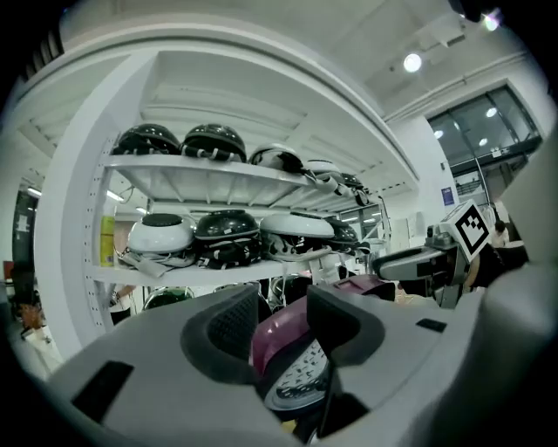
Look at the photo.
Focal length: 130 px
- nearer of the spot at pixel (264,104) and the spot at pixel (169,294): The spot at pixel (169,294).
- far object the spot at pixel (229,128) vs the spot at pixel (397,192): The spot at pixel (397,192).
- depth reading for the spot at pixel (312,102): 87.4 centimeters.
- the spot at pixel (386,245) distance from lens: 104.1 centimeters.
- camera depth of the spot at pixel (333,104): 87.3 centimeters.
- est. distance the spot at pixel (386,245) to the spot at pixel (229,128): 148.5 centimeters.
